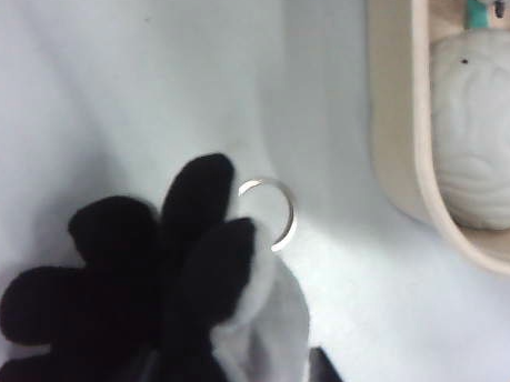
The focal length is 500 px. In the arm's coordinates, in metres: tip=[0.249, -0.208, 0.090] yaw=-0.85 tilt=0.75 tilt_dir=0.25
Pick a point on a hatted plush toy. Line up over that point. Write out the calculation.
Hatted plush toy: at (187, 288)
Spot straight below the gripper: (227, 351)
Offset right in the picture: about -0.009 m
Offset up in the picture: about 0.011 m
Picture right, in the arm's axes = (cos(yaw), sin(yaw)) = (cos(-0.85), sin(-0.85)) = (0.660, -0.751)
Picture up, in the arm's axes = (-sin(yaw), cos(yaw)) = (0.751, 0.660)
Move = offset right * picture right + offset up * picture up = -0.009 * (0.660, -0.751) + 0.011 * (0.751, 0.660) = (0.002, 0.014) m
Goal = tip + move = (0.249, -0.208) + (0.002, 0.014) = (0.251, -0.194) m
Length of the move = sqrt(0.002^2 + 0.014^2) = 0.014 m
Lined up before the move (within 0.02 m)? 0.014 < 0.02, so yes
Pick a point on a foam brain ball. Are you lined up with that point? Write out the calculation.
Foam brain ball: at (500, 116)
Spot straight below the gripper: (227, 351)
Offset right in the picture: about 0.090 m
Offset up in the picture: about 0.060 m
Picture right, in the arm's axes = (cos(yaw), sin(yaw)) = (cos(-0.85), sin(-0.85)) = (0.660, -0.751)
Picture up, in the arm's axes = (-sin(yaw), cos(yaw)) = (0.751, 0.660)
Move = offset right * picture right + offset up * picture up = 0.090 * (0.660, -0.751) + 0.060 * (0.751, 0.660) = (0.104, -0.028) m
Goal = tip + move = (0.249, -0.208) + (0.104, -0.028) = (0.353, -0.236) m
Length of the move = sqrt(0.104^2 + (-0.028)^2) = 0.108 m
Lined up (within 0.02 m)? 0.108 >= 0.02, so no
